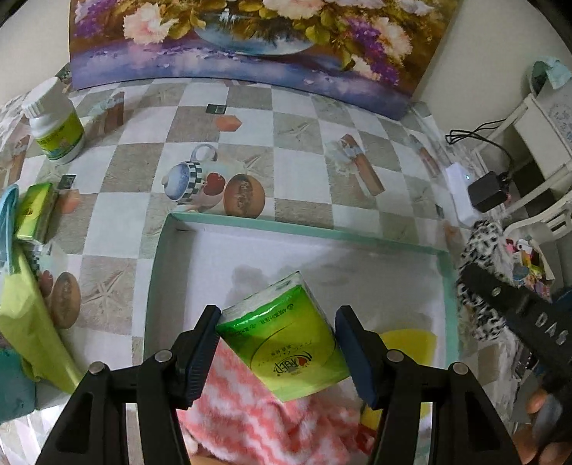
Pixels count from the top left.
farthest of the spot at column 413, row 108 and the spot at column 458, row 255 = The spot at column 413, row 108
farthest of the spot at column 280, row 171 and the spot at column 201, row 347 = The spot at column 280, row 171
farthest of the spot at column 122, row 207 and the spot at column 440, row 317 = The spot at column 440, row 317
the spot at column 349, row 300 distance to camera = 20.9 cm
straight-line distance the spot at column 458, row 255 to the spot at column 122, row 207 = 43.5 cm
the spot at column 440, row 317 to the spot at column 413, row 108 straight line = 43.8 cm
